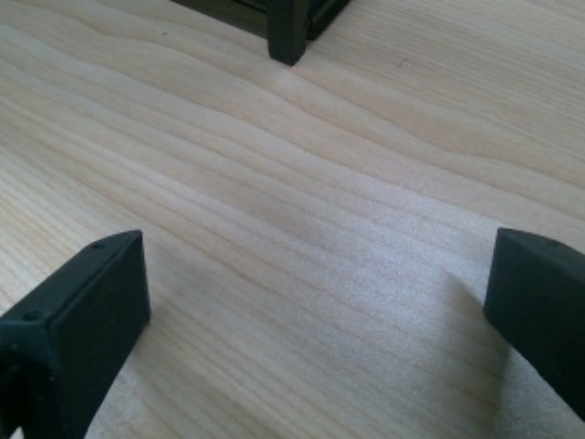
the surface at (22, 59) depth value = 14.1 centimetres
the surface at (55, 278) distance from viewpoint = 6.5 centimetres
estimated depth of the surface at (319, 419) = 8.8 centimetres
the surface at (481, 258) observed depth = 10.7 centimetres
